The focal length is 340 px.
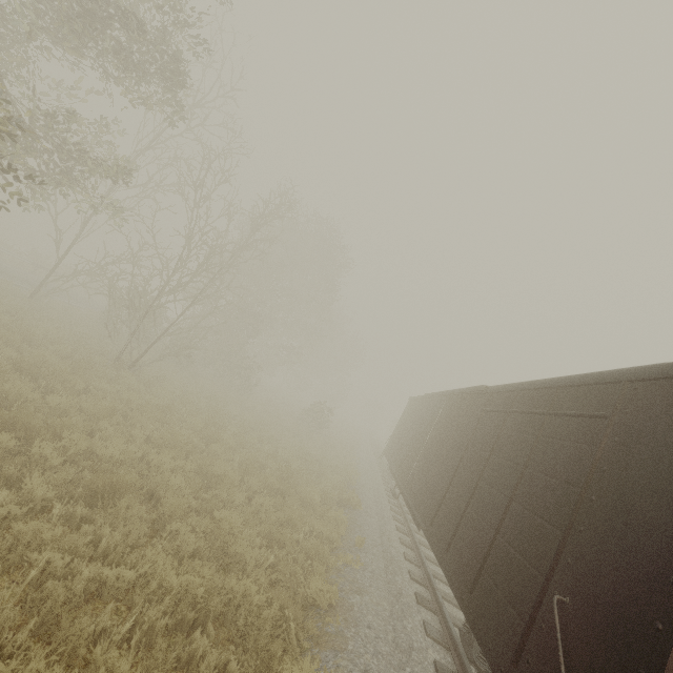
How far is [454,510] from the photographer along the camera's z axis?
655 centimetres

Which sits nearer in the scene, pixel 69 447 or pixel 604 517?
pixel 604 517

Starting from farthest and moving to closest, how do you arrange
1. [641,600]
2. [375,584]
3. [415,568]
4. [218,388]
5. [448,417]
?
1. [218,388]
2. [448,417]
3. [415,568]
4. [375,584]
5. [641,600]

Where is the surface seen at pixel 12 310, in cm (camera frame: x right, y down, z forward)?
(-1218, -97, 1263)

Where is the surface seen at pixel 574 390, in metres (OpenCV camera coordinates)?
(3.36, 0.76, 4.75)

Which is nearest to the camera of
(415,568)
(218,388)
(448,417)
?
(415,568)

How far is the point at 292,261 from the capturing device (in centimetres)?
2848

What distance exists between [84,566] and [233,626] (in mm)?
2071

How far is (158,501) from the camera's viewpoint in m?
6.54

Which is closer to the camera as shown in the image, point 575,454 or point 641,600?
point 641,600

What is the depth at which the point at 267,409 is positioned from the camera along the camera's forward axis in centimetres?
2209

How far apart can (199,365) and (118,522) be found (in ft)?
65.0

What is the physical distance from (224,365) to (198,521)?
18.2 metres

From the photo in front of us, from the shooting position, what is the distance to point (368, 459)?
942 inches

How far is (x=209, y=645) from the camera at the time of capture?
160 inches

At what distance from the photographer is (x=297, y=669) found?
3.70 m

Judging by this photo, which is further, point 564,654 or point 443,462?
point 443,462

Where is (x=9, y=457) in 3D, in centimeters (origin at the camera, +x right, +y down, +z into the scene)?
(-523, 194, 539)

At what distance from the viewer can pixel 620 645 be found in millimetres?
2559

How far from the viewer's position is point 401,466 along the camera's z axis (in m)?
13.1

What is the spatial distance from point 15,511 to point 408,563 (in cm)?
822

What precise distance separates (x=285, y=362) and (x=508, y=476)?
85.1ft
